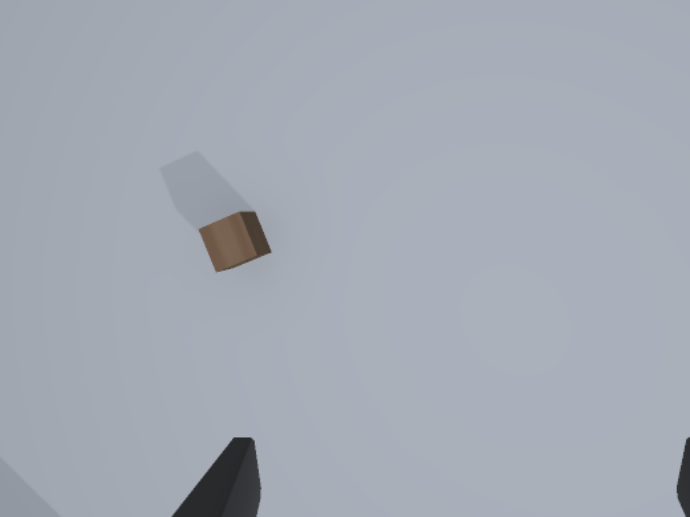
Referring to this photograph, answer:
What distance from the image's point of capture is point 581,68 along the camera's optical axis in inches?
11.32

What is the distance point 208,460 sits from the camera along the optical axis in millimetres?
338

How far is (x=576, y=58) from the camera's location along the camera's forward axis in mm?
288

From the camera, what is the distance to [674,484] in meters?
0.292

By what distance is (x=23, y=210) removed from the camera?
0.348m

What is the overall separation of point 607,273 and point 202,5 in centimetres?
22.7

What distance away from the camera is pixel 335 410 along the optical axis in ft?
1.058

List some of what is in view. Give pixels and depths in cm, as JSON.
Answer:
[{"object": "block", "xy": [235, 240], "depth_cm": 30.3}]

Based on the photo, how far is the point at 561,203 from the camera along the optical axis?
0.962 ft

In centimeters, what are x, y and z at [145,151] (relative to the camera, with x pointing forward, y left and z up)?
(33.2, 9.8, 5.3)

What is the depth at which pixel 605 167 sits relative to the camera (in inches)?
11.35

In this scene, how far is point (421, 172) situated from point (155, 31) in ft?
0.481

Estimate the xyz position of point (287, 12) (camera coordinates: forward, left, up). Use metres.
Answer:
(0.312, 0.026, 0.115)

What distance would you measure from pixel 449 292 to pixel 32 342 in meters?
0.219
